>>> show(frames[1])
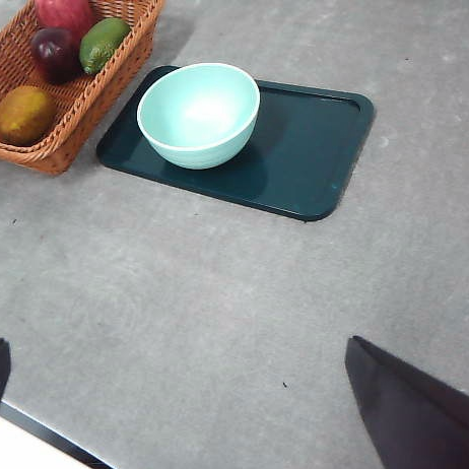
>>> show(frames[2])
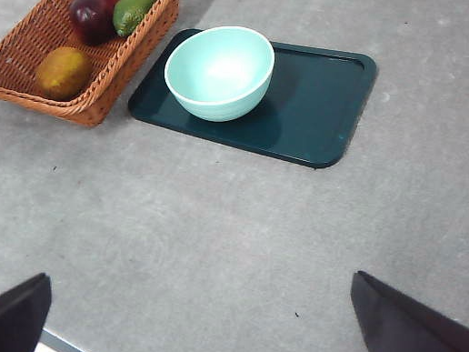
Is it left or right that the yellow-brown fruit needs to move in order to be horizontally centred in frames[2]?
Right
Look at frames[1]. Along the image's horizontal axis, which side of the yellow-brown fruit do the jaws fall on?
Right
